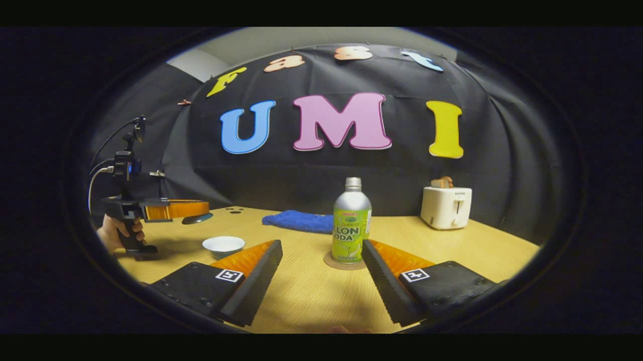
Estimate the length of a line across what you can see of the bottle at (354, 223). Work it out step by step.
Actual size ≈ 6.2 cm
Opposite edges: (333, 220), (370, 226)
Apparent size = √((370 − 333)² + (226 − 220)²) = 37 px
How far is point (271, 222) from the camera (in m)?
0.509
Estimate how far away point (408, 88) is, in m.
0.467
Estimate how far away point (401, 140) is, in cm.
51.6
